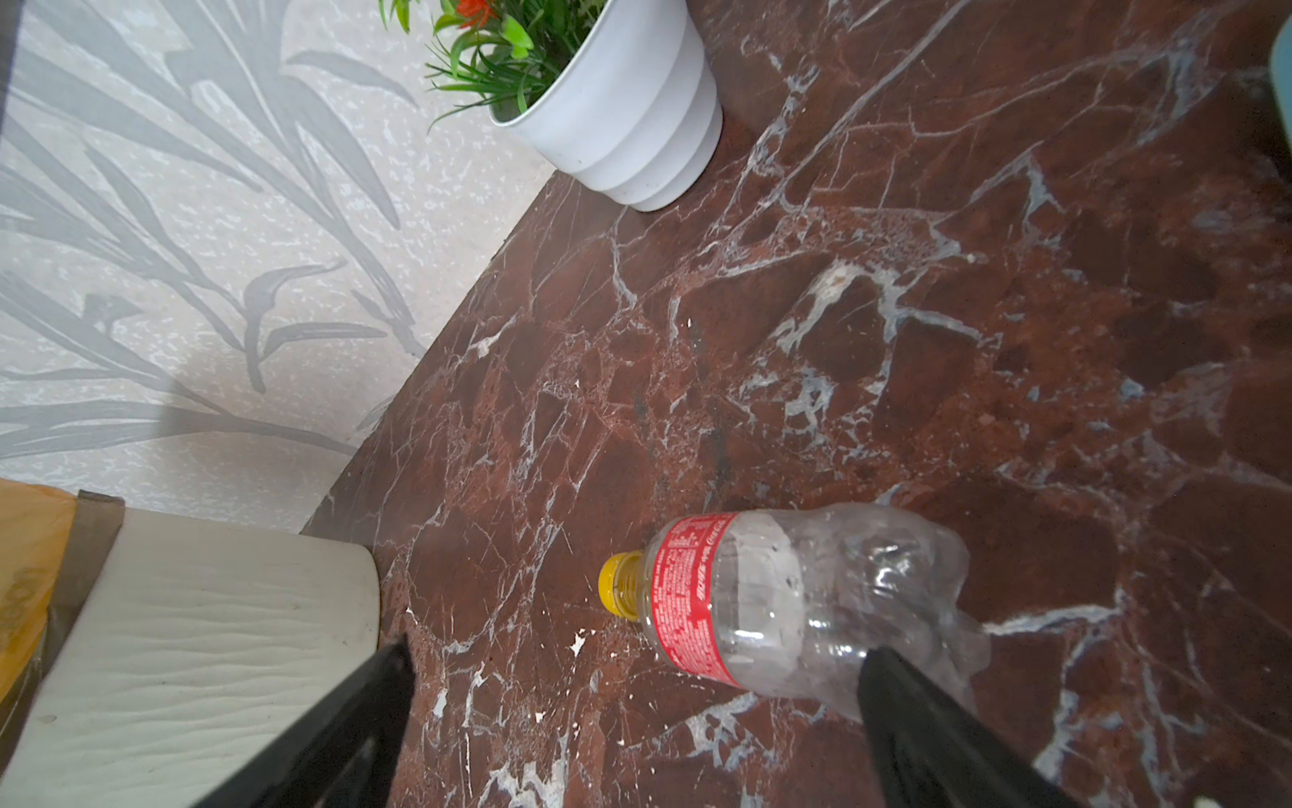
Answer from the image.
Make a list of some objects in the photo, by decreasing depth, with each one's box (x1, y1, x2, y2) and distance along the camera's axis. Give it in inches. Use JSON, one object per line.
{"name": "white flower pot", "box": [493, 0, 722, 211], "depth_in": 10.2}
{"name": "green artificial plant", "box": [378, 0, 606, 119], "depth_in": 9.8}
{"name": "yellow object", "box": [598, 551, 643, 621], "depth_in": 8.9}
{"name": "clear plastic bottle", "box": [600, 504, 990, 720], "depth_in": 5.6}

